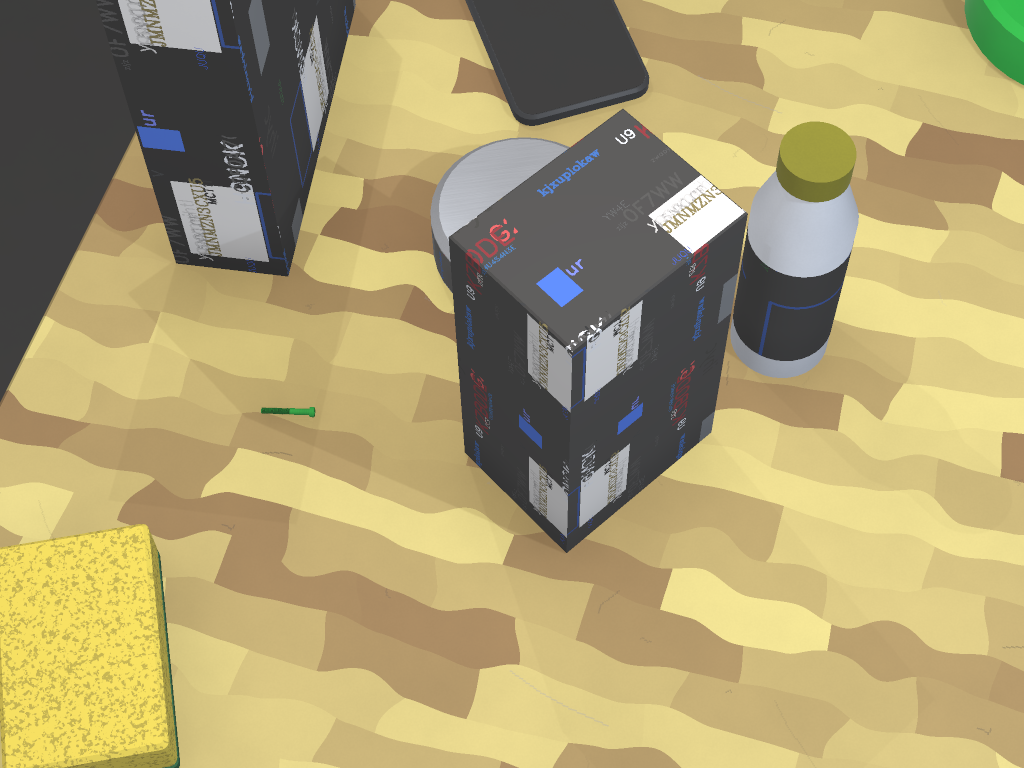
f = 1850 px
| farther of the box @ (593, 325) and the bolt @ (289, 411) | The bolt. |
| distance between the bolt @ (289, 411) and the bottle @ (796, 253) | 23.6 cm. |
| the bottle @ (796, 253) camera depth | 74.9 cm. |
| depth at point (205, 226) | 83.6 cm. |
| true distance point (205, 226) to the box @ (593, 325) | 25.5 cm. |
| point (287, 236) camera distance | 85.0 cm. |
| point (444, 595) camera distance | 78.1 cm. |
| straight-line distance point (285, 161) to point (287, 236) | 3.9 cm. |
